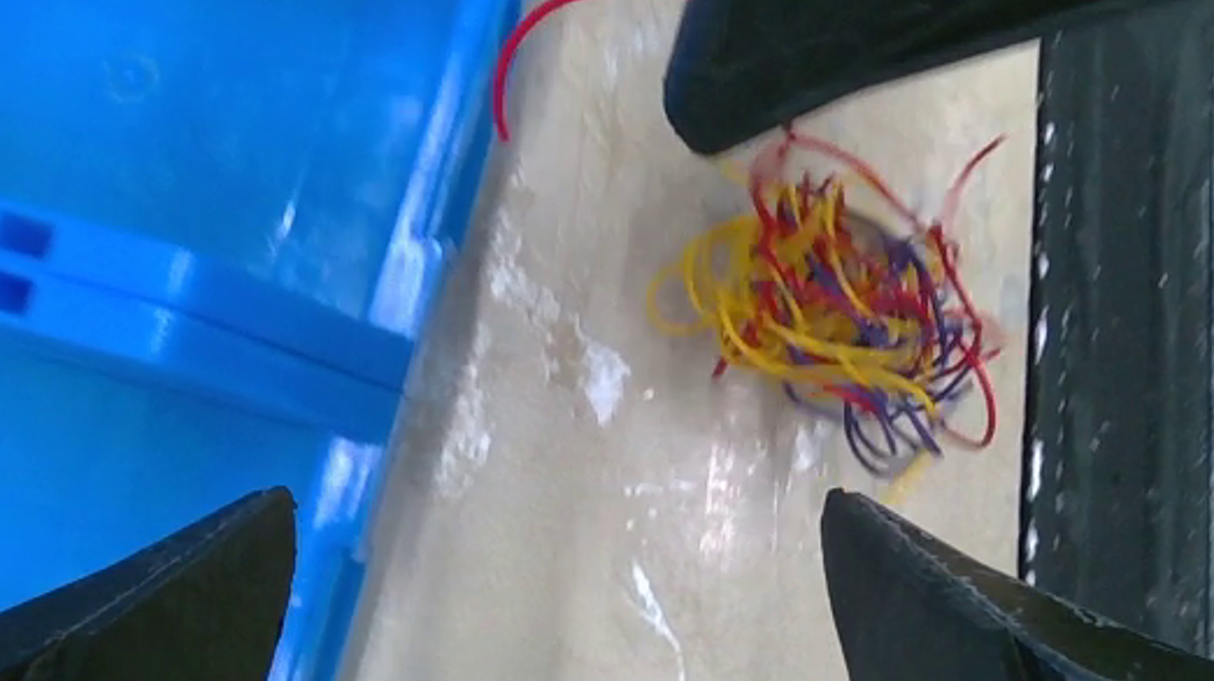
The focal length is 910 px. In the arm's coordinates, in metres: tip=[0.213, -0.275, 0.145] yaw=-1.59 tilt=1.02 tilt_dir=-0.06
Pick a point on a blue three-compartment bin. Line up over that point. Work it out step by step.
Blue three-compartment bin: pixel (175, 40)
Going straight down, the gripper lands at: (541, 517)
Error right in the image ≈ -0.116 m
Error up in the image ≈ 0.145 m
Image right, in the arm's axes = (cos(yaw), sin(yaw)) = (cos(-1.59), sin(-1.59)) = (-0.019, -1.000)
Image up, in the arm's axes = (-sin(yaw), cos(yaw)) = (1.000, -0.019)
Move = error right × image right + error up × image up = -0.116 × (-0.019, -1.000) + 0.145 × (1.000, -0.019) = (0.147, 0.113) m
Target = tip + move = (0.213, -0.275) + (0.147, 0.113) = (0.360, -0.162) m
Distance to move = √(0.147² + 0.113²) = 0.185 m
Lined up before the move (within 0.02 m)? 0.185 ≥ 0.02, so no
